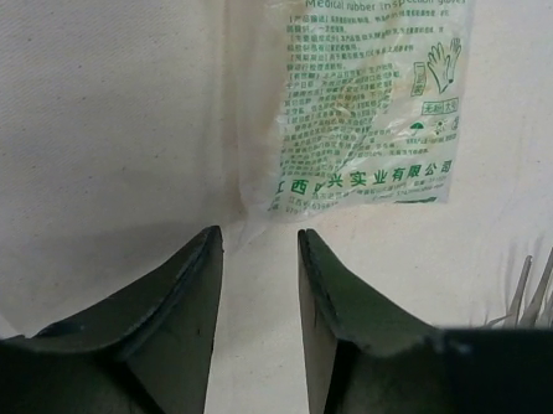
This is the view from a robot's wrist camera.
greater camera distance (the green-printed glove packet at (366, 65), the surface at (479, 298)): surface at (479, 298)
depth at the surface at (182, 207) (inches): 6.0
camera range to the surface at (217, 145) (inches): 5.9
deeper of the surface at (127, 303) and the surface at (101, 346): surface at (127, 303)
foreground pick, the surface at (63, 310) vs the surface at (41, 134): surface at (41, 134)
